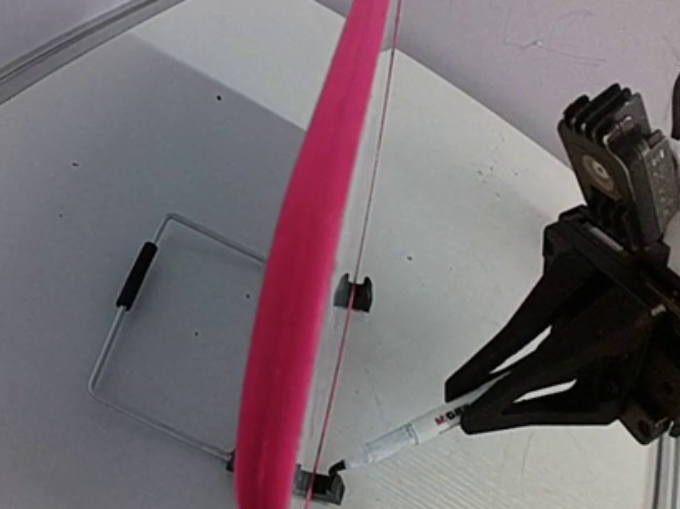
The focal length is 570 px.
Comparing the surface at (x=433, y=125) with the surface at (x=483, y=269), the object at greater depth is the surface at (x=433, y=125).
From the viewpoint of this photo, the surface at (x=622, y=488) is forty-five centimetres away.
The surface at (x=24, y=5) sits forty-four centimetres from the camera.
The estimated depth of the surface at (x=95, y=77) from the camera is forty-nine centimetres.
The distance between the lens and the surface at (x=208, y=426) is thirty-four centimetres.
